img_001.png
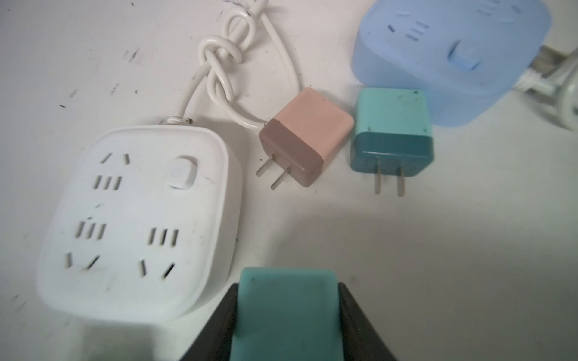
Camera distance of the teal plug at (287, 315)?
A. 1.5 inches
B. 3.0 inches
B. 3.0 inches
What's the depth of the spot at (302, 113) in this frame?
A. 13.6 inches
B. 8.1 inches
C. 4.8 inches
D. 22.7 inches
C. 4.8 inches
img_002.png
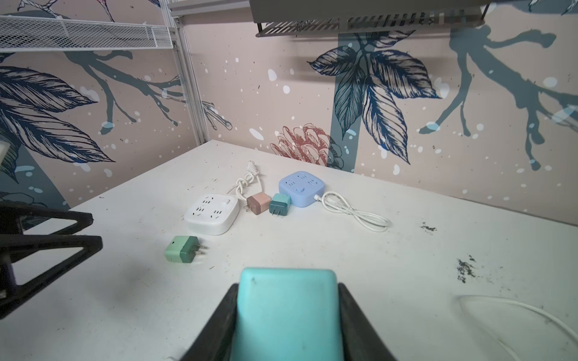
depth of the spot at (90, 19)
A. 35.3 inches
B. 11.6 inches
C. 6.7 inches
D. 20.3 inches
D. 20.3 inches
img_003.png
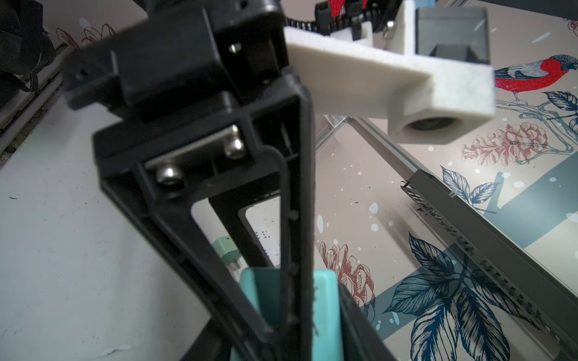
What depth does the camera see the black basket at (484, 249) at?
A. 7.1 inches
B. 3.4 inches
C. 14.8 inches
C. 14.8 inches
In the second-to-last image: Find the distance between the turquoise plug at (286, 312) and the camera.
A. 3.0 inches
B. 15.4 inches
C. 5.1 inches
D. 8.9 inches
A. 3.0 inches
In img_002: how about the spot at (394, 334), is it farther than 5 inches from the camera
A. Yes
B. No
A. Yes
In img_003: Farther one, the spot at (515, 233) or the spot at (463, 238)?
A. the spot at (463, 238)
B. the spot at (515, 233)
B. the spot at (515, 233)
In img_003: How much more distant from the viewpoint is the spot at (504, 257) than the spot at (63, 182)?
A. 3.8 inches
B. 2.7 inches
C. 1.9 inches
A. 3.8 inches
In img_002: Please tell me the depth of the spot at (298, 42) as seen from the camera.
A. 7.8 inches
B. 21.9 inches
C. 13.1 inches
B. 21.9 inches
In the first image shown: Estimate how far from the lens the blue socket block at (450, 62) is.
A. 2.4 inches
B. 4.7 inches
B. 4.7 inches
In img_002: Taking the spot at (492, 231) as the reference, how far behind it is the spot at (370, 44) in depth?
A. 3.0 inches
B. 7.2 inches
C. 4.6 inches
A. 3.0 inches
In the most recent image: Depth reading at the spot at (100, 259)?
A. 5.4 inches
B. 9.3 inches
B. 9.3 inches
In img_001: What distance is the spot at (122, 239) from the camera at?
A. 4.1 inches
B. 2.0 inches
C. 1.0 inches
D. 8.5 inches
A. 4.1 inches
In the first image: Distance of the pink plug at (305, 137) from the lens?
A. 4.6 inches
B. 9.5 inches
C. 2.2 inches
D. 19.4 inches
A. 4.6 inches
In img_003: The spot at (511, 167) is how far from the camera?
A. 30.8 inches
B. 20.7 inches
B. 20.7 inches
